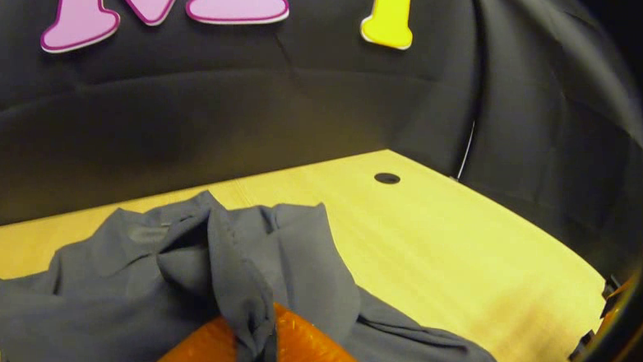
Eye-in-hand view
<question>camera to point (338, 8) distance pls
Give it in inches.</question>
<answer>That's 14.0 in.</answer>
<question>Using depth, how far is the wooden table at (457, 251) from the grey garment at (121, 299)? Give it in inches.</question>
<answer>Close to 16.8 in.</answer>
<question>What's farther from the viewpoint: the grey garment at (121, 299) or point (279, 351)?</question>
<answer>I think the grey garment at (121, 299).</answer>
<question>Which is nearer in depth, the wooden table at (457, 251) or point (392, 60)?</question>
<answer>The wooden table at (457, 251) is the nearer one.</answer>
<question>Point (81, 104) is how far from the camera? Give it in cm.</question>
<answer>The camera is 24.0 cm from point (81, 104).</answer>
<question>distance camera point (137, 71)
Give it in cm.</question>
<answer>It's about 26.5 cm away.</answer>
